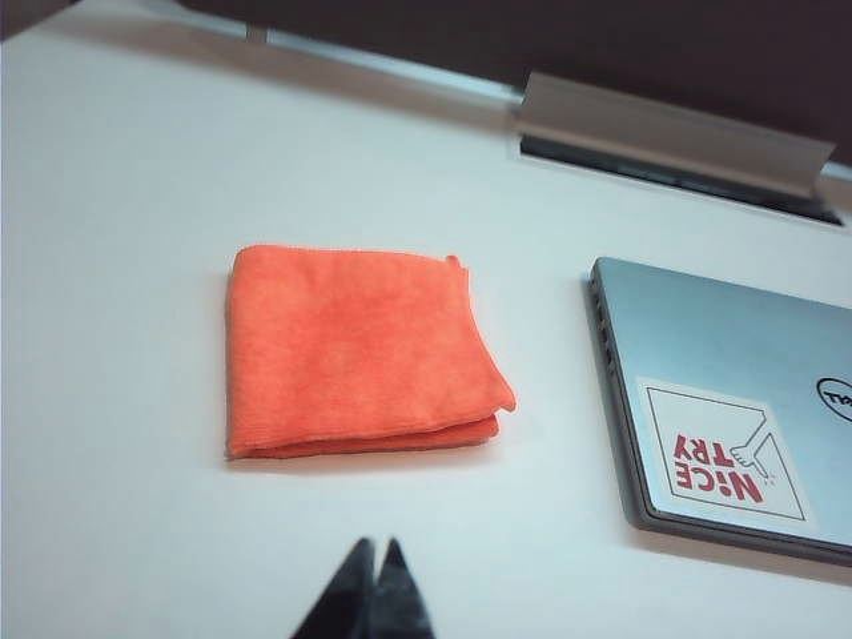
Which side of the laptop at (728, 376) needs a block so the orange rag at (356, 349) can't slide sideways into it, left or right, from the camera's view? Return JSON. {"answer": "left"}
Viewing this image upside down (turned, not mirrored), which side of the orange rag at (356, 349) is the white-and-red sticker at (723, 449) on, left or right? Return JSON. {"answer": "left"}
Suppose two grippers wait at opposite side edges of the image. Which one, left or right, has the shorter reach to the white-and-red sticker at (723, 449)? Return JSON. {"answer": "right"}
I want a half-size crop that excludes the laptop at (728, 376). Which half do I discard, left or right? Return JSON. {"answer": "right"}
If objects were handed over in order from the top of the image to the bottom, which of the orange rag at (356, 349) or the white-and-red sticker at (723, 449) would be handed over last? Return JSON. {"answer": "the white-and-red sticker"}
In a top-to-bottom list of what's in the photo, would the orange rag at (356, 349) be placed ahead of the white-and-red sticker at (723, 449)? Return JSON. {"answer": "yes"}
